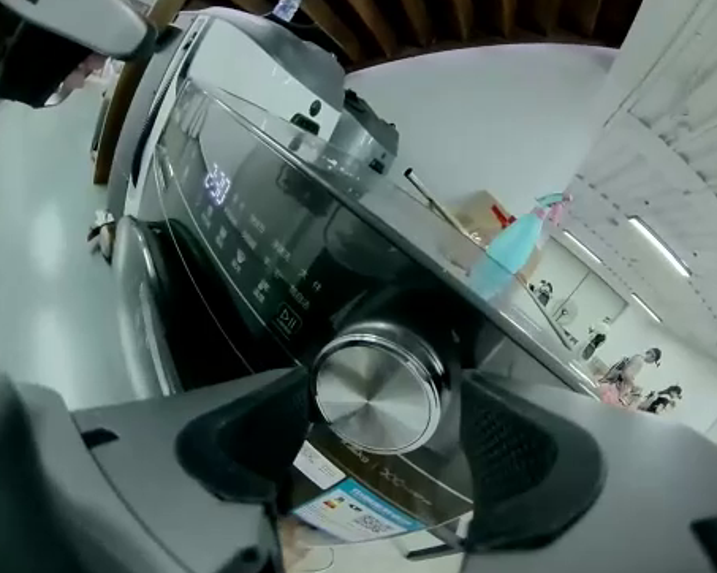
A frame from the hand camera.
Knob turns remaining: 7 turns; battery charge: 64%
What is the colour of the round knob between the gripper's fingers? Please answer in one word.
Silver
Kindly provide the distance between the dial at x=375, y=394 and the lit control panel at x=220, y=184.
17.6 cm.
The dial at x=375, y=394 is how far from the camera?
9.8 cm.
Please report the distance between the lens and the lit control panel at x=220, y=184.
16.0 cm.
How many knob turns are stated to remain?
7 turns
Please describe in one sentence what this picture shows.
A two-fingered gripper is positioned around the round metallic knob of a dark-panelled washing machine, with a spray bottle behind the panel and people in the background of a bright room.
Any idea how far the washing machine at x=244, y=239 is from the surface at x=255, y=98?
57.6 cm.
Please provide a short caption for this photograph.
Gripper at a washing machine knob
